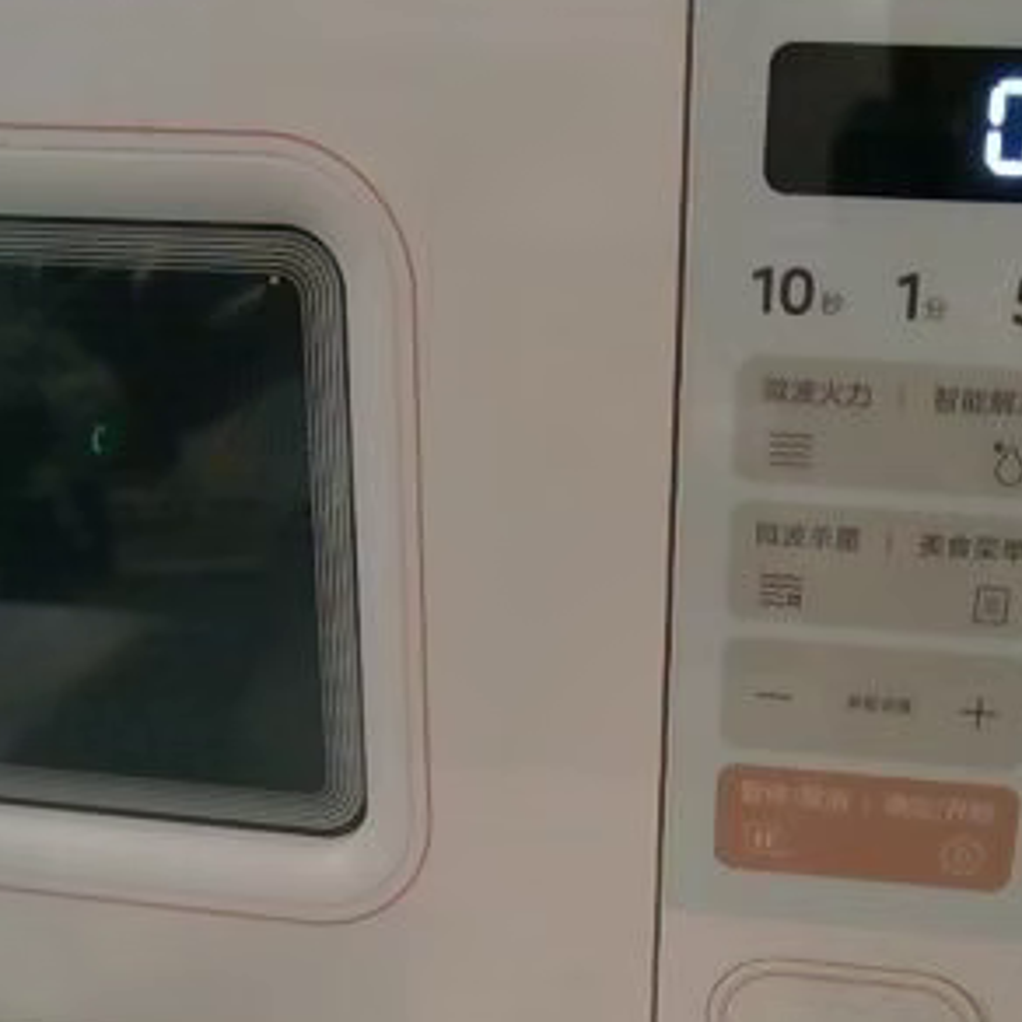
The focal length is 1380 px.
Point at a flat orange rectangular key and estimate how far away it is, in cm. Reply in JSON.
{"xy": [869, 831], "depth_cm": 27.3}
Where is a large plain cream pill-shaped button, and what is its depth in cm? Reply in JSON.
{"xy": [852, 1020], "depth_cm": 28.9}
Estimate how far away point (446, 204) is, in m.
0.243
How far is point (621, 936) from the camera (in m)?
0.289
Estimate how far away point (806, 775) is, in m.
0.270
